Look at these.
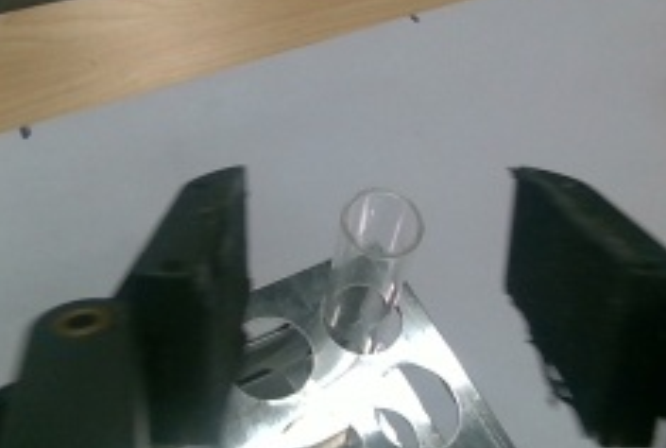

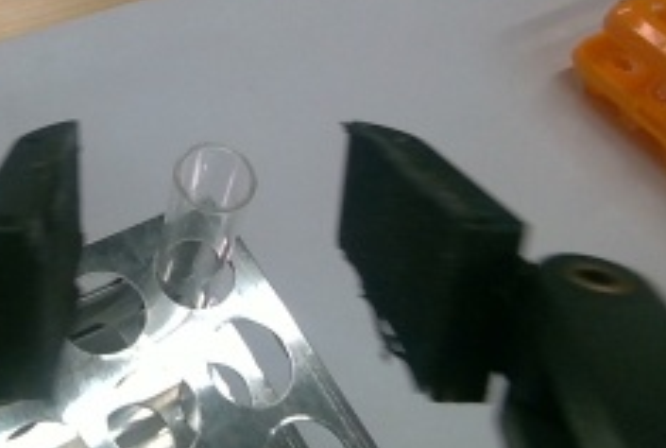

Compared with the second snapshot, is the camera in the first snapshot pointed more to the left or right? left
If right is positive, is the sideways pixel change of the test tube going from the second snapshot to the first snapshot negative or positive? positive
